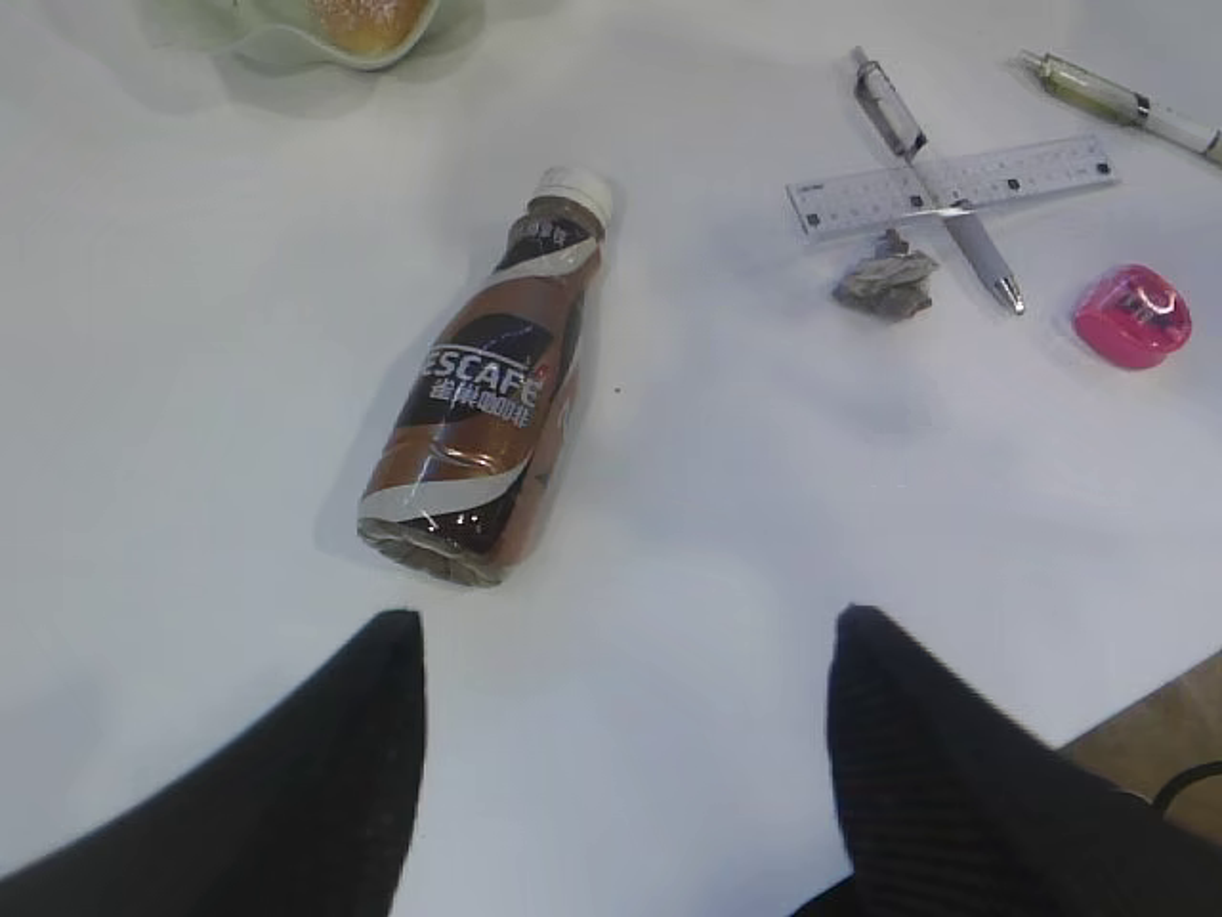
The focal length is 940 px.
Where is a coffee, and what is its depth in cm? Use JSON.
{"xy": [489, 383], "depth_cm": 31.9}
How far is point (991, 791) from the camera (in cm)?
7.8
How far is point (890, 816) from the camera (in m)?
0.098
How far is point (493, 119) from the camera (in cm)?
42.9
